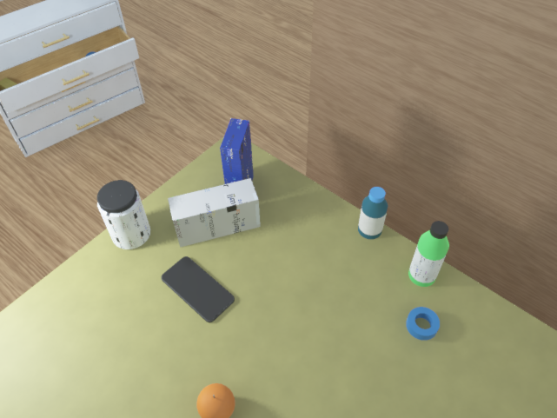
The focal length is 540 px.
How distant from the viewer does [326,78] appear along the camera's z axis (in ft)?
4.901

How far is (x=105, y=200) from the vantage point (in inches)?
40.69

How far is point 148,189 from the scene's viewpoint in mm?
2278

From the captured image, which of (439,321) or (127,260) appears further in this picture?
(127,260)

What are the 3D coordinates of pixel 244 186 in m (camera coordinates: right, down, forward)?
(-0.069, -0.046, 1.107)

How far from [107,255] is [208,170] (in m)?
0.300

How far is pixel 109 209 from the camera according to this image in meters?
1.022

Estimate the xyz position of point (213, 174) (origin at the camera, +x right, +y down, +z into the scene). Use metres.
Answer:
(-0.151, -0.081, 1.254)

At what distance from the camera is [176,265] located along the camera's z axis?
109.5 centimetres

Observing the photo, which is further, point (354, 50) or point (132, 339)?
point (354, 50)

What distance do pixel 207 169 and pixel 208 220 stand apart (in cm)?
20.8

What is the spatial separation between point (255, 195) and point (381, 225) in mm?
264

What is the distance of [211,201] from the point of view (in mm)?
1085

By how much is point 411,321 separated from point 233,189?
16.83 inches

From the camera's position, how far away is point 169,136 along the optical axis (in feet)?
8.091

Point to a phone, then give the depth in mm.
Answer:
(197, 288), 1062 mm

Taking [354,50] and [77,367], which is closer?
[77,367]

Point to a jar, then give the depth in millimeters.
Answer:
(123,214), 1036 millimeters

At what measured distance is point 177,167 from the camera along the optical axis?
2.351 metres

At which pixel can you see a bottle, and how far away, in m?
(373, 214), 1.071 m
